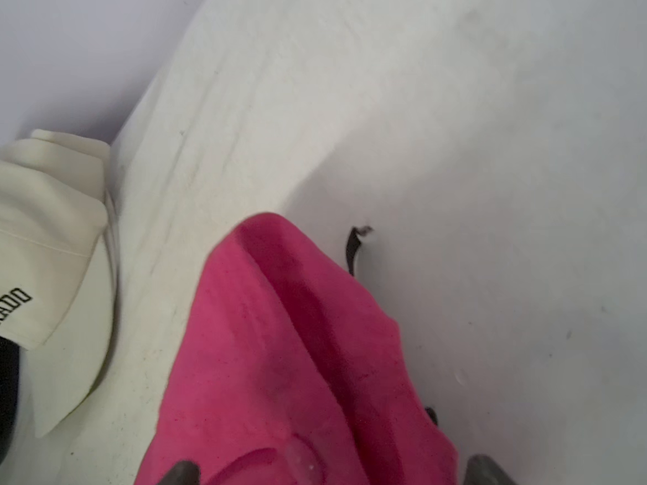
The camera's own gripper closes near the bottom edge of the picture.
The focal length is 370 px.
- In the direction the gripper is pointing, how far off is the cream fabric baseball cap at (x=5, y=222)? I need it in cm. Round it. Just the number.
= 21
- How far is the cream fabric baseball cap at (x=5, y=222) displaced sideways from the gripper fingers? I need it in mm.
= 256 to the left
